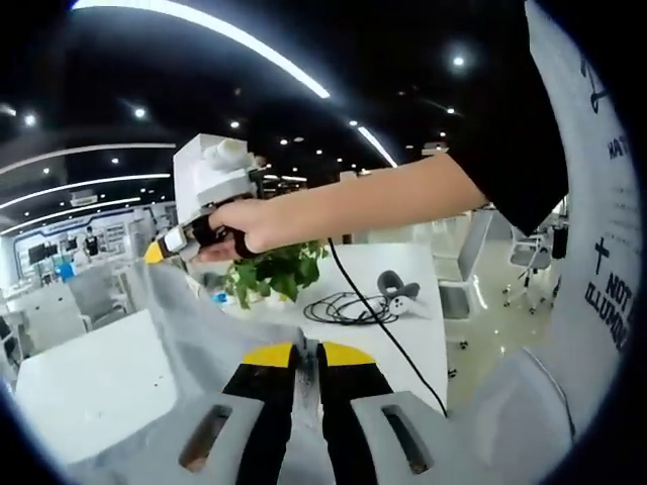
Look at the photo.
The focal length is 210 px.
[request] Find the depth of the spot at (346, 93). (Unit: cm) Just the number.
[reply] 279.9
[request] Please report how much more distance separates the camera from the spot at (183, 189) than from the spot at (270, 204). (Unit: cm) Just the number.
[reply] 291.9
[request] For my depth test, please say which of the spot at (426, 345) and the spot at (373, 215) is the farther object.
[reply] spot at (426, 345)
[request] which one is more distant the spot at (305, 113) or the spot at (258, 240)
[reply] spot at (305, 113)
